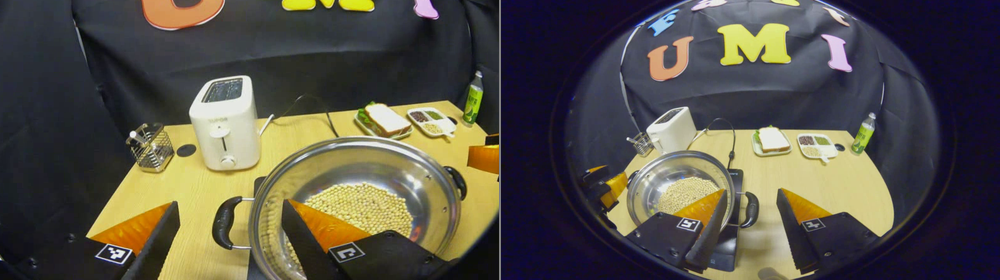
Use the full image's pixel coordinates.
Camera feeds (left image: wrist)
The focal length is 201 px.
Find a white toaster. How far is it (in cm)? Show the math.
Location: (225, 123)
Edge pixels: (194, 129), (256, 120)
Span in the image = sqrt((256 - 194)^2 + (129 - 120)^2) = 63 px
Actual span: about 10.9 cm
Depth = focal length * actual span / span in the image = 201 * 10.9 / 63 = 34.8 cm
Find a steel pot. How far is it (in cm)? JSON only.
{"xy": [355, 162], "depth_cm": 25.3}
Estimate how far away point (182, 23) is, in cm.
50.7
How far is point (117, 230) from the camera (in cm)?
8.6
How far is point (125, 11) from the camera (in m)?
0.469
